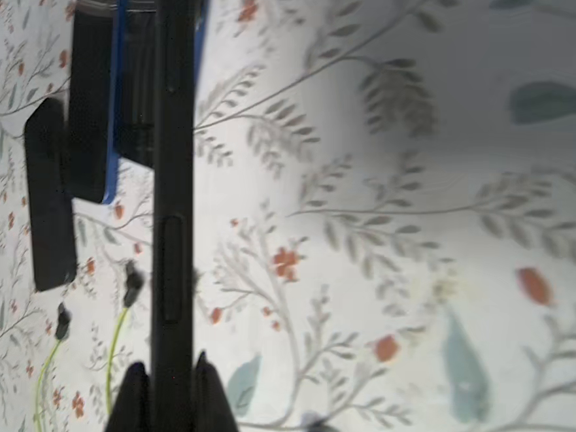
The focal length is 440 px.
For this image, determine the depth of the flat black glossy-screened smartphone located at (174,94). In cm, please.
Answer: 8.1 centimetres.
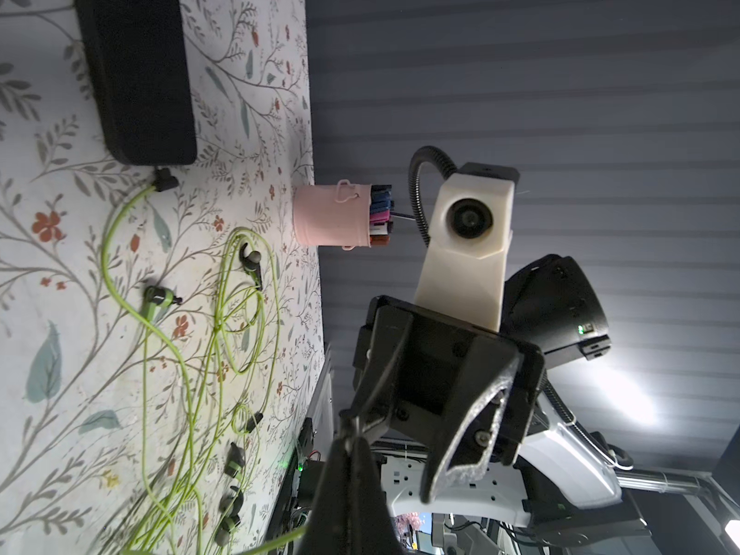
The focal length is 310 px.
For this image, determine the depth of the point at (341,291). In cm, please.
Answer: 71.6 centimetres.
